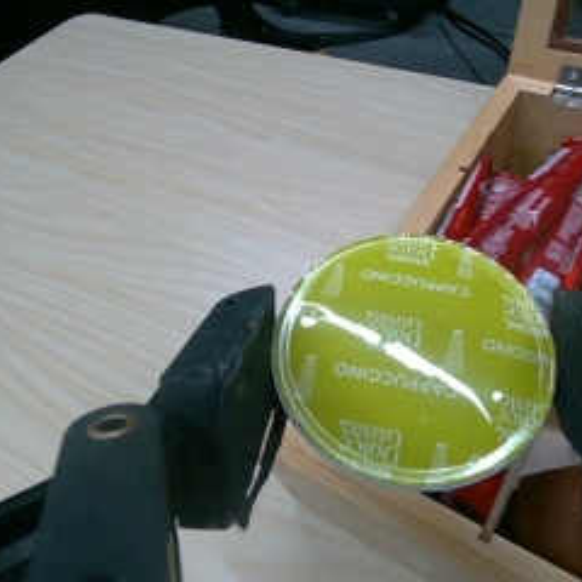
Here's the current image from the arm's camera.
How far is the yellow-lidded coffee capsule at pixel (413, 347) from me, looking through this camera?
Estimated at 9.2 cm.
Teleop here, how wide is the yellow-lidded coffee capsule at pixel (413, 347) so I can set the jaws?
4.9 cm
